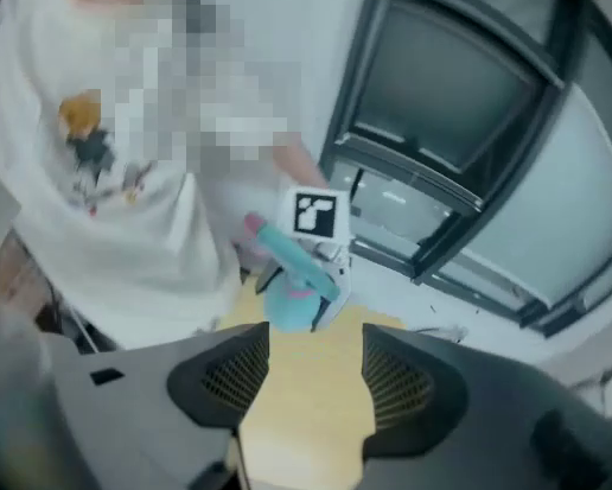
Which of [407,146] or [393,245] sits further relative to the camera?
[393,245]

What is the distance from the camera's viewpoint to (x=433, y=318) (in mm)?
1086

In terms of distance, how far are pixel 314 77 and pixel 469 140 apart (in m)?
0.98

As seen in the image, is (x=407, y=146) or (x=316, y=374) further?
(x=407, y=146)

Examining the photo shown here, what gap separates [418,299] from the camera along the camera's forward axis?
1.17 metres

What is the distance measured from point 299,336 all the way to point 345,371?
0.18 m

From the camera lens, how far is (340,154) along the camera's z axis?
0.83 metres

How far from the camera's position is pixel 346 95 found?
616 mm

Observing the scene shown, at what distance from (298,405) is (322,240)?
19.54 inches

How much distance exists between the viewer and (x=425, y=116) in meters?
0.75

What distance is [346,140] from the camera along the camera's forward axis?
2.509 ft

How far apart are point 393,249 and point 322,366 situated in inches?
44.70

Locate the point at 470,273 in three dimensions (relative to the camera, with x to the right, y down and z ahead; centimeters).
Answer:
(151.9, 27.7, 128.6)

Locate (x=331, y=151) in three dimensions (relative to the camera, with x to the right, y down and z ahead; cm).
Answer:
(12.5, -47.0, 82.5)

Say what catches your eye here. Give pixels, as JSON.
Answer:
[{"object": "bottle", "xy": [292, 290]}]

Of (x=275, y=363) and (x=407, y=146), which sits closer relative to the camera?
(x=275, y=363)

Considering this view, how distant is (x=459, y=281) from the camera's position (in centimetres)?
127.5

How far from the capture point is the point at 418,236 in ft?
4.03
